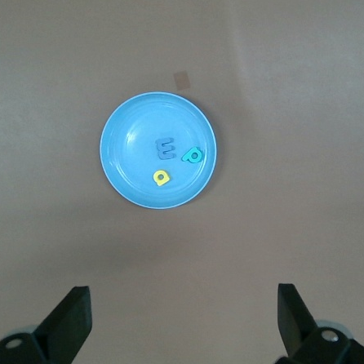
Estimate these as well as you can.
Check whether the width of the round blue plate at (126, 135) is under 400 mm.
yes
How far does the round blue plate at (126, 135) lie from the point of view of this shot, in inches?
roughly 21.7 in
